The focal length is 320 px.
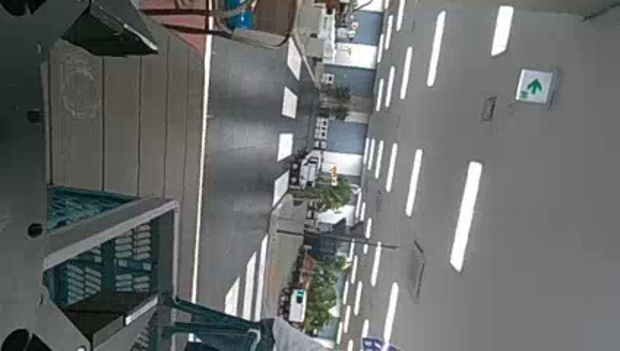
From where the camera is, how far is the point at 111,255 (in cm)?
32.5

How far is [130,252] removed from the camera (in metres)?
0.33

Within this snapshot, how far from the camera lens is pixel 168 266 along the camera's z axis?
0.34 metres

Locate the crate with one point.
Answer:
(110, 249)

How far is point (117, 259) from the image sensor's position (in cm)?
32.6

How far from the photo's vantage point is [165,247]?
1.085 ft

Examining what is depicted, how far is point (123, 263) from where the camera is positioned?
0.33m

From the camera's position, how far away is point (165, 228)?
0.33 meters
